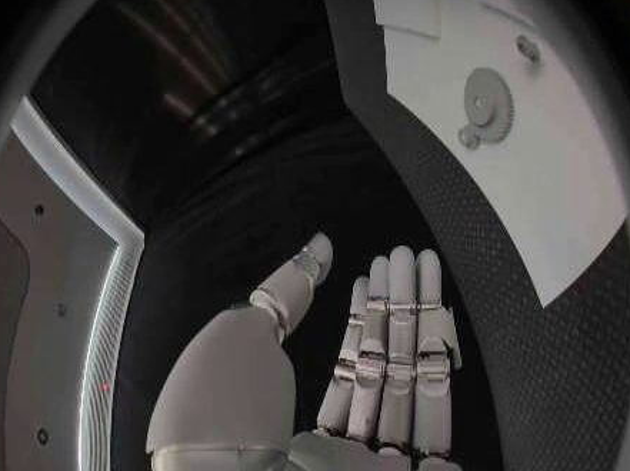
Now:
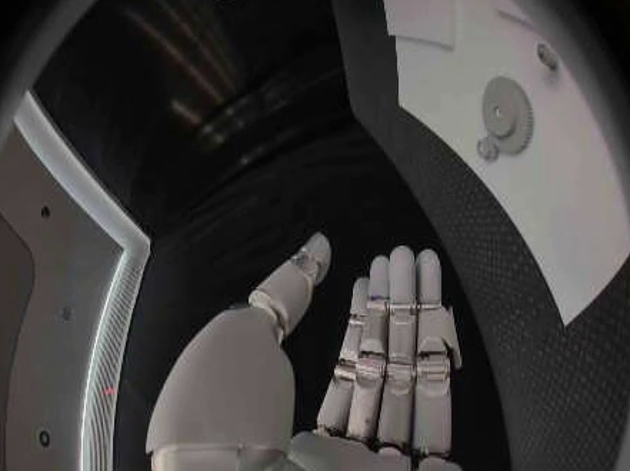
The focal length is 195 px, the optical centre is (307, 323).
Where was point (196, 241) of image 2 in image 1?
[190, 234]
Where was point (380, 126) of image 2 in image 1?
[371, 116]
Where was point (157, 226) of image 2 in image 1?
[151, 219]
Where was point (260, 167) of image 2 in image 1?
[254, 158]
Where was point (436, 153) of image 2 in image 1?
[424, 142]
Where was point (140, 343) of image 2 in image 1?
[137, 337]
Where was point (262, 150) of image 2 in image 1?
[255, 141]
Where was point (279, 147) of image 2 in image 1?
[272, 138]
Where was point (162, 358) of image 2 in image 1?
[158, 352]
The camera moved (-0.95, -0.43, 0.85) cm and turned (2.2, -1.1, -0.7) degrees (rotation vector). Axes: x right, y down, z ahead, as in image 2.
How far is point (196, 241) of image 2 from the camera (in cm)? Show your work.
Match in image 1: (190, 234)
Lens distortion: too large to triangulate
Estimated depth ≈ 113.3 cm
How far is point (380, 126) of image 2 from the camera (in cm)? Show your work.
Match in image 1: (371, 116)
Lens distortion: too large to triangulate
Estimated depth ≈ 35.4 cm
